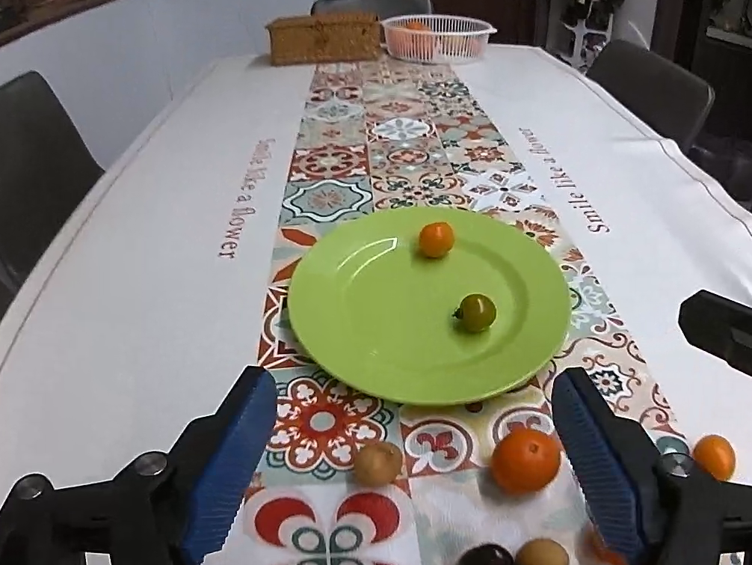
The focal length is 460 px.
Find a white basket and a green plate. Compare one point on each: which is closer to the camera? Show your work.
White basket: pixel (446, 37), depth ≈ 94.8 cm
Green plate: pixel (371, 307), depth ≈ 35.7 cm
Depths: 35.7 < 94.8
Closer to the camera: green plate
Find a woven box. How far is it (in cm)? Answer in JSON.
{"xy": [342, 37], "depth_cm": 93.7}
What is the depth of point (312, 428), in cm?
27.6
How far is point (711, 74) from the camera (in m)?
1.73
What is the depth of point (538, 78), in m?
0.90
